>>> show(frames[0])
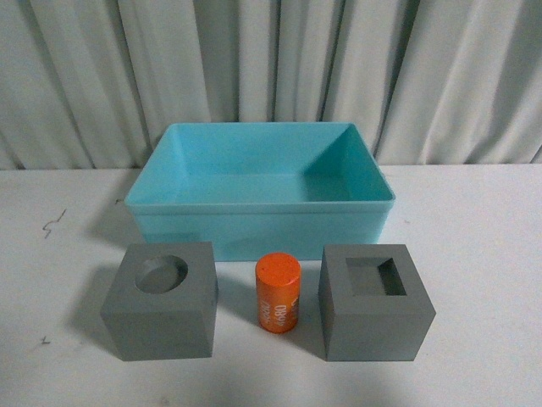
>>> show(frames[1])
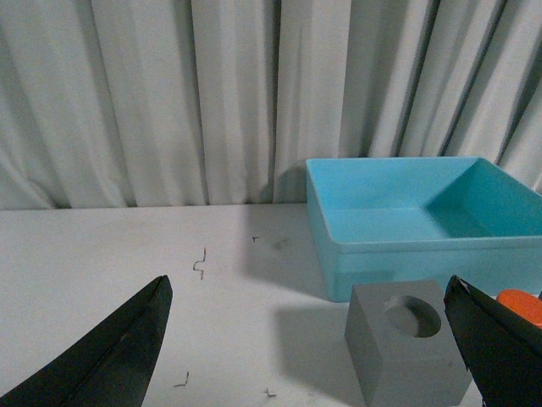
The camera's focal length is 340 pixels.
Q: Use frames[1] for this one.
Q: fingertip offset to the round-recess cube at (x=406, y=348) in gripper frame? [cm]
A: Right 10.4 centimeters / down 17.1 centimeters / forward 10.7 centimeters
